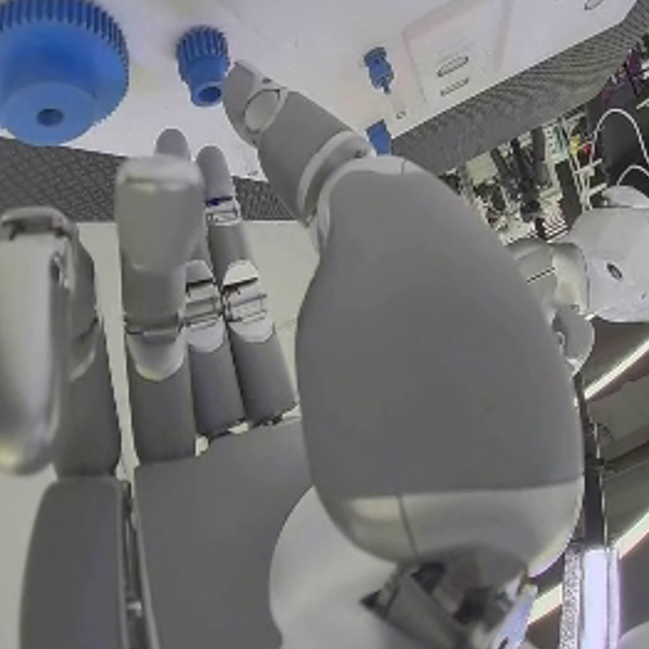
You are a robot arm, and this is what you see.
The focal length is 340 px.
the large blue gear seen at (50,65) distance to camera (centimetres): 7.0
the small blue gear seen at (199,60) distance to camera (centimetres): 10.5
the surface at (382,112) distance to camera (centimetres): 24.5
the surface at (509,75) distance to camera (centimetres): 24.3
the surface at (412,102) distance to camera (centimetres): 24.7
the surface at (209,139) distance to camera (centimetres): 18.8
